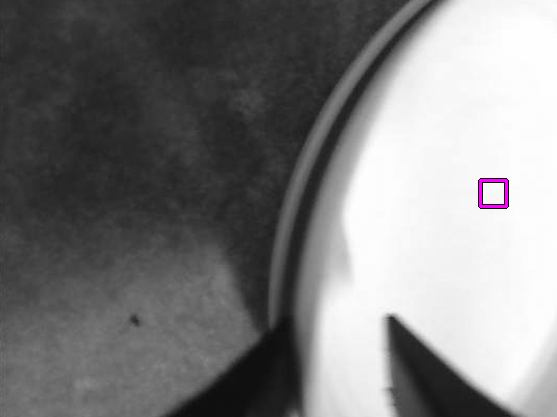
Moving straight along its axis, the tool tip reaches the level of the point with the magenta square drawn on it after 67 mm.
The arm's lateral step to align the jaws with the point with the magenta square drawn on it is 56 mm right.
